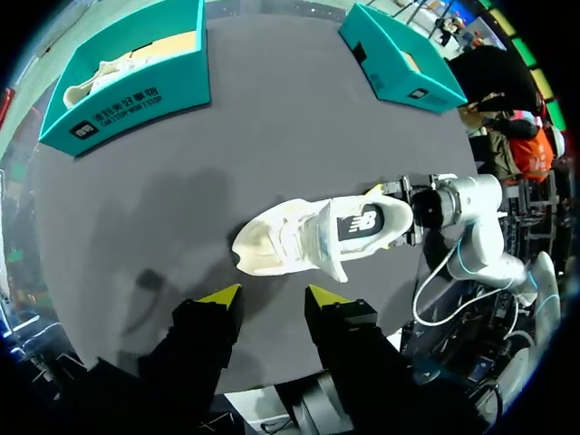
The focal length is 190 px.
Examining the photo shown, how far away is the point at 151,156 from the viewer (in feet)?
0.92

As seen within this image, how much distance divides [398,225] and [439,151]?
1.354 feet

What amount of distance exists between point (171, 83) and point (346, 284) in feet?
1.57

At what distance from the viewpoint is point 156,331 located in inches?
10.65

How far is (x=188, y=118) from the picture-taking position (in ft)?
0.96

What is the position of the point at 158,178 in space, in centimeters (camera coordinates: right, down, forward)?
(-22.1, -6.8, 28.3)

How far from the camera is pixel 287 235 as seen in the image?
256 mm

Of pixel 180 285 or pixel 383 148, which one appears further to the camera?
pixel 383 148

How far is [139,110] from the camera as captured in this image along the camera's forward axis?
0.23 m

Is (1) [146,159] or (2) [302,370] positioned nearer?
(1) [146,159]

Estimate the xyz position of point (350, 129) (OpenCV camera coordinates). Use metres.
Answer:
(0.142, -0.185, 0.359)

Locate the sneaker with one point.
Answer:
(309, 237)

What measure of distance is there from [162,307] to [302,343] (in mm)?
284

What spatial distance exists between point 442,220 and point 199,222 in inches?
15.65

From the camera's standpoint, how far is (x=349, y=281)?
35.2cm

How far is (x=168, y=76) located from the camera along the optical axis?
0.618 ft

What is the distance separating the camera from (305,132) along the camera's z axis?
33.8 centimetres

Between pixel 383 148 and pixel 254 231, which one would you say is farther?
pixel 383 148
